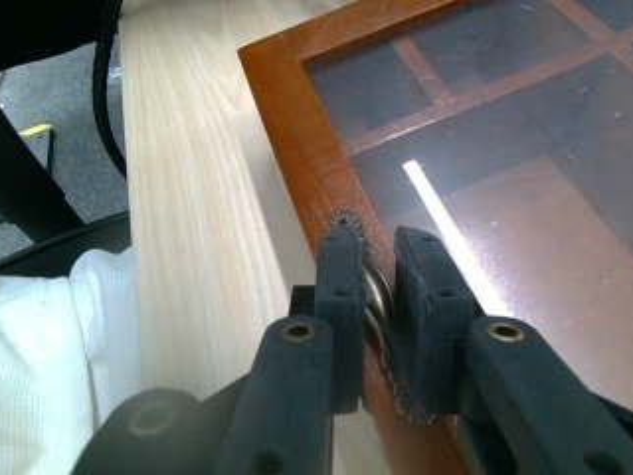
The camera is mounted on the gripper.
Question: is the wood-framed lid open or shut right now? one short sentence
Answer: The lid is shut.

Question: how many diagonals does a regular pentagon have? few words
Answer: Five diagonals

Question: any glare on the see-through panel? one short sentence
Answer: Yes, there's a bright white streak of reflected light on it.

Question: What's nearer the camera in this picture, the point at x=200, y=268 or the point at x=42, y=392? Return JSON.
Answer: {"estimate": "point at x=200, y=268"}

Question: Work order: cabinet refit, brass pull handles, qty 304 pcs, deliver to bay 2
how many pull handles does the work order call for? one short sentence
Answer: The work order calls for 304 pieces.

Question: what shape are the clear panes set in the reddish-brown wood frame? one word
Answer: Rectangular

